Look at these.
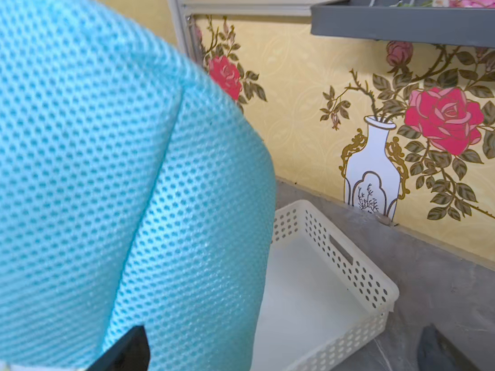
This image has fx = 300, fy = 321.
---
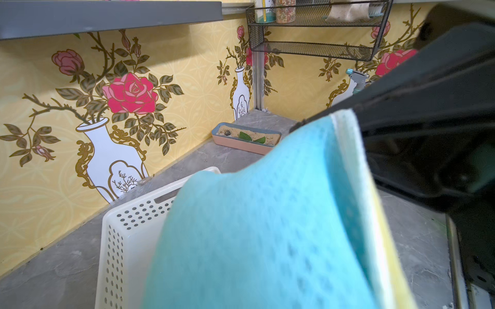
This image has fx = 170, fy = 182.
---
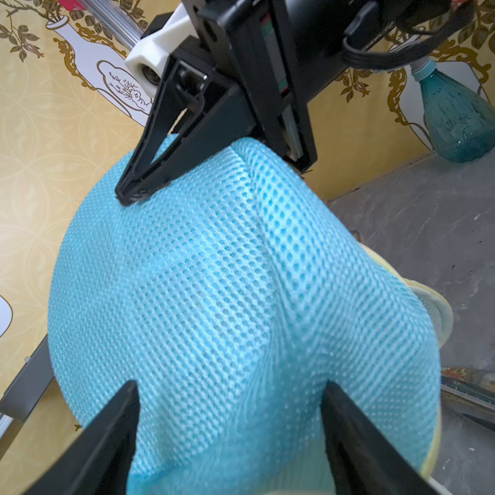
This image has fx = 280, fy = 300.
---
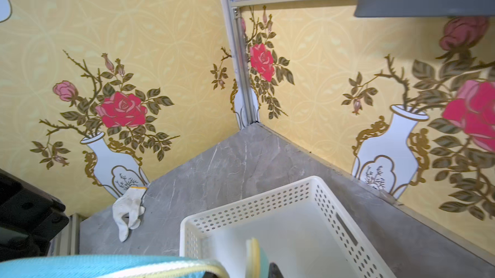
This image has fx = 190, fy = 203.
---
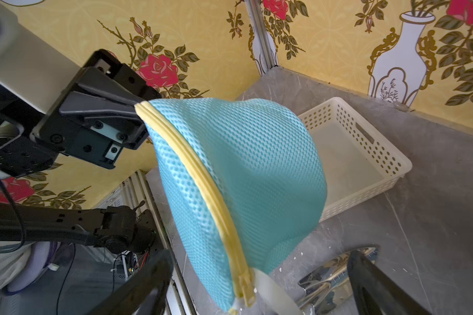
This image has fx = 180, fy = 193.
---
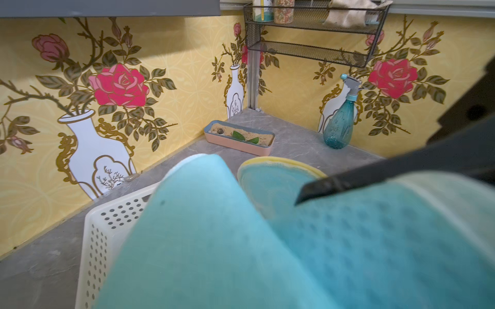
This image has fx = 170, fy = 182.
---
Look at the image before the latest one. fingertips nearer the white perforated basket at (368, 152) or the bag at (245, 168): the bag
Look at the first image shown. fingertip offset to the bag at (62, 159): 73 millimeters to the left, then 45 millimeters up, then 29 millimeters forward
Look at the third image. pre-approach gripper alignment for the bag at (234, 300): 4 millimeters to the right, then 23 millimeters up
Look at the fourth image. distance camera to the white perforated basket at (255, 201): 459 millimeters
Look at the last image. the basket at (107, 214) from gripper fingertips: 406 millimeters
